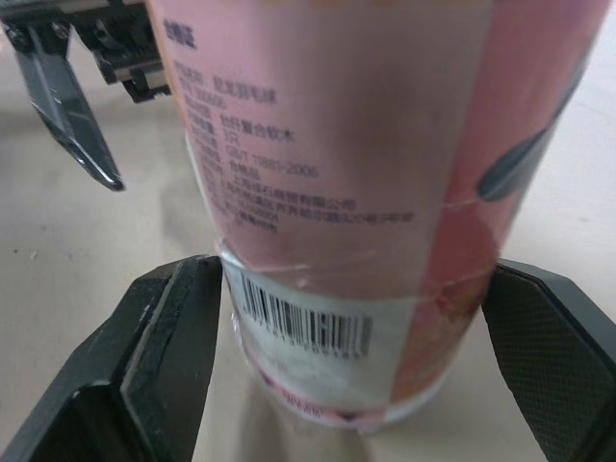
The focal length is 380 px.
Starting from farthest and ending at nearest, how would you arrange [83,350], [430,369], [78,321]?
1. [78,321]
2. [430,369]
3. [83,350]

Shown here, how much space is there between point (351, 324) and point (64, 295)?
4.40 inches

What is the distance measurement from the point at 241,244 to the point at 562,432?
2.53 inches

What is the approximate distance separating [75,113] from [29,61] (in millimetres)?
30

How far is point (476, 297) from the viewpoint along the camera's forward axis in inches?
2.91

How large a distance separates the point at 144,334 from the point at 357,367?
0.128 ft

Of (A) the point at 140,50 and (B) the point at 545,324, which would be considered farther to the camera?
(A) the point at 140,50

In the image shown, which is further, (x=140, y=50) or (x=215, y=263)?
(x=140, y=50)

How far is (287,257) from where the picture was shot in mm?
60

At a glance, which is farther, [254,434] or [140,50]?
[140,50]

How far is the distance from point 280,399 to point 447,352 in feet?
0.15

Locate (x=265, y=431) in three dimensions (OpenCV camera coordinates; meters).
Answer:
(-0.011, 0.051, 0.096)

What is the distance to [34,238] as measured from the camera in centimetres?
15.0

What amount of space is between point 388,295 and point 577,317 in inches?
1.30

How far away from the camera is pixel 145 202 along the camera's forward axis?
0.554ft

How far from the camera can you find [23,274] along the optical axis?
0.14 meters

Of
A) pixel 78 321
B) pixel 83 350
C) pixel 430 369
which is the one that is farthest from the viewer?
pixel 78 321

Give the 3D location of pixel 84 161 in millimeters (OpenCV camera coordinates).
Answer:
(-71, -23, 118)

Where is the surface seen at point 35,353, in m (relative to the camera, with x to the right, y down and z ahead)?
(-0.082, 0.036, 0.112)

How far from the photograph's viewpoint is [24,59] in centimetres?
13.1

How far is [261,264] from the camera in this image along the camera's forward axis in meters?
0.06

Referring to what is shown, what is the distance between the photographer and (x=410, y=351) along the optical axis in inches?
2.85

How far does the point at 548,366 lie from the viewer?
68 mm
